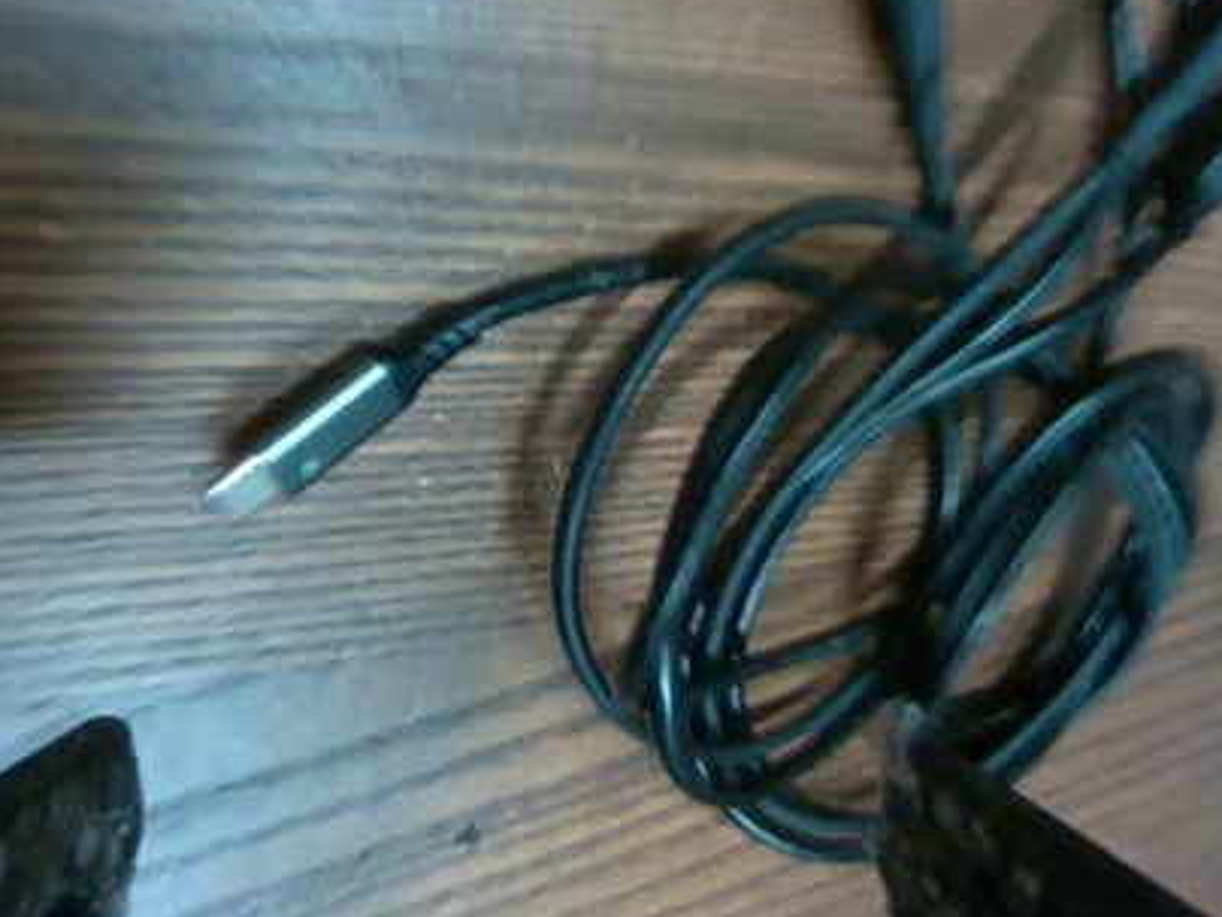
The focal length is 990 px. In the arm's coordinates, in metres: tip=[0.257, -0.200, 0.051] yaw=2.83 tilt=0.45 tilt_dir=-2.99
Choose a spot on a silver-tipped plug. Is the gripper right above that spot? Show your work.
Silver-tipped plug: at (358, 394)
Where the gripper would land: (357, 554)
Error right in the picture ~ 0.000 m
Error up in the picture ~ 0.025 m
Picture right, in the arm's axes = (cos(yaw), sin(yaw)) = (cos(2.83), sin(2.83)) = (-0.952, 0.307)
Picture up, in the arm's axes = (-sin(yaw), cos(yaw)) = (-0.307, -0.952)
Move = error right * picture right + error up * picture up = 0.000 * (-0.952, 0.307) + 0.025 * (-0.307, -0.952) = (-0.008, -0.024) m
New position = tip + move = (0.257, -0.200) + (-0.008, -0.024) = (0.249, -0.224) m
Length of the move = sqrt((-0.008)**2 + (-0.024)**2) = 0.025 m
Lined up (within 0.02 m)? 0.025 >= 0.02, so no
